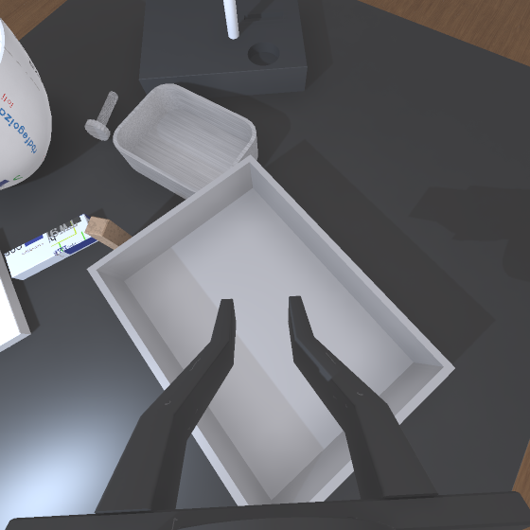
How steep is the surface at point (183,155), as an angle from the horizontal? Around 0 degrees
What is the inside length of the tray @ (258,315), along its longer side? Around 22.6 centimetres
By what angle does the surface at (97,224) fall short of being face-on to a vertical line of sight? Around 0 degrees
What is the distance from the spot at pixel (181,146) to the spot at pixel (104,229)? Around 14.2 centimetres
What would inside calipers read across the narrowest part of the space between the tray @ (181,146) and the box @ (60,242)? Around 7.1 centimetres
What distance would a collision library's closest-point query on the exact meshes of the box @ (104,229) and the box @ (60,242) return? Around 2.7 centimetres
